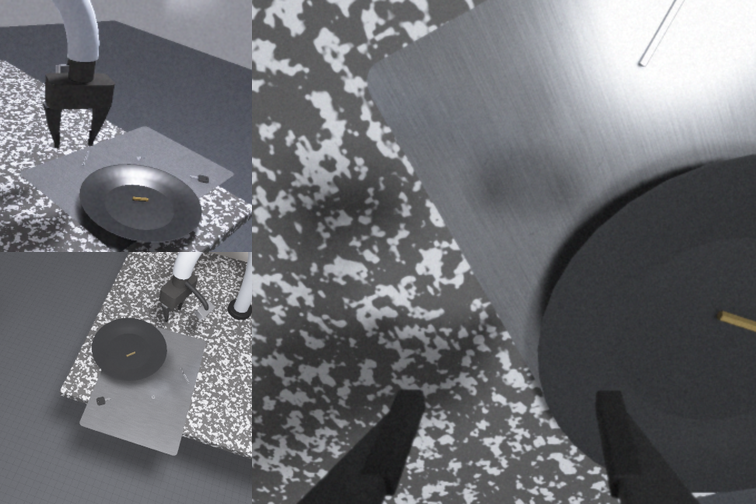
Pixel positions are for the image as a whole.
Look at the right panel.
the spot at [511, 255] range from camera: 250 mm
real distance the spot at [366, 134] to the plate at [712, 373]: 282 mm
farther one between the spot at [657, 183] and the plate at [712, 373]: the plate at [712, 373]
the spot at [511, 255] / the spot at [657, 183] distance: 100 mm
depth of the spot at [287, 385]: 306 mm
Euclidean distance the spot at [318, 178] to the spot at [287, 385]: 168 mm
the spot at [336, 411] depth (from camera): 313 mm
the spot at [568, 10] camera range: 197 mm
